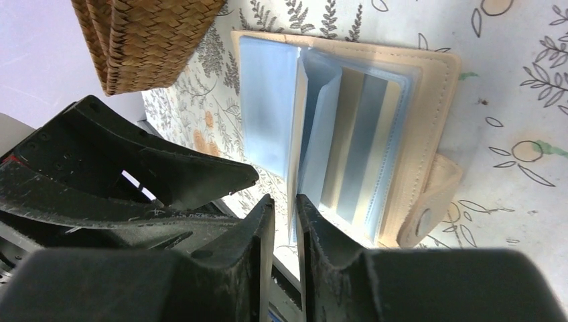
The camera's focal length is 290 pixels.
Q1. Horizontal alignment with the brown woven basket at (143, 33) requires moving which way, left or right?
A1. left

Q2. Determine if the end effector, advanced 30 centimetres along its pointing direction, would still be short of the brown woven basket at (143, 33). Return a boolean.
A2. false

